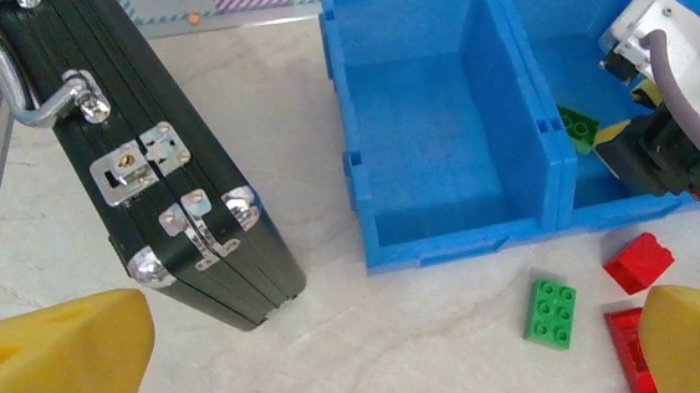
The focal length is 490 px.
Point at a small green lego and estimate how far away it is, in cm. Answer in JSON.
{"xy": [551, 314], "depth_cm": 39.2}
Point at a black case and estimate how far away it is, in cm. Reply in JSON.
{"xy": [194, 236], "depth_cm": 21.8}
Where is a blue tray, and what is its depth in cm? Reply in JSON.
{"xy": [454, 65], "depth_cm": 52.3}
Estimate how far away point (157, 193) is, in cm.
22.5
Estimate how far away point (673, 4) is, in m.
0.296
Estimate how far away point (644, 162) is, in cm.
33.4
